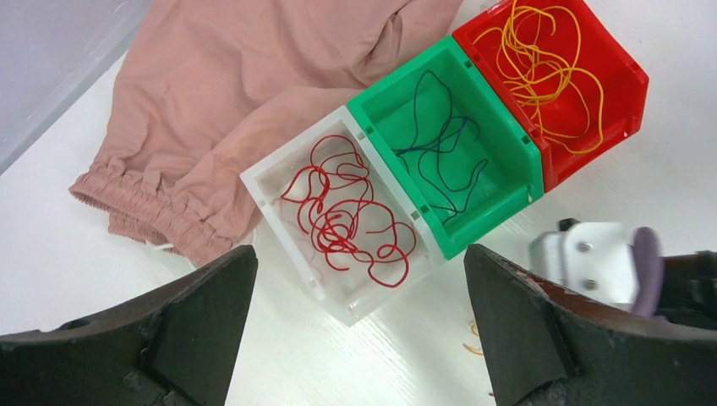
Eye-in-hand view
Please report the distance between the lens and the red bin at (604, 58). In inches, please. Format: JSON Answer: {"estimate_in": 13.6}
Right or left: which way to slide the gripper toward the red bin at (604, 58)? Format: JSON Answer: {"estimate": "right"}
